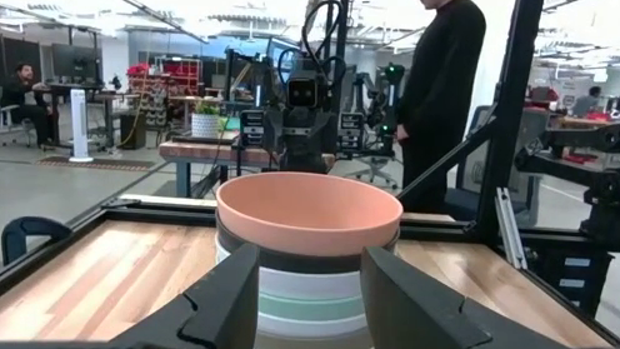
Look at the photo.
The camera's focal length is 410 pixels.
Operator: depth from camera for pixel (186, 337)
(Unit: metres) A rough figure will do.
Robot: 0.06m
Operator: depth from camera for pixel (363, 242)
(Unit: metres) A rough figure will do.
Robot: 0.28m
Operator: depth from camera for pixel (60, 121)
(Unit: metres) A rough figure will do.
Robot: 5.44m
Operator: depth from camera for pixel (198, 322)
(Unit: metres) A rough figure will do.
Robot: 0.06m
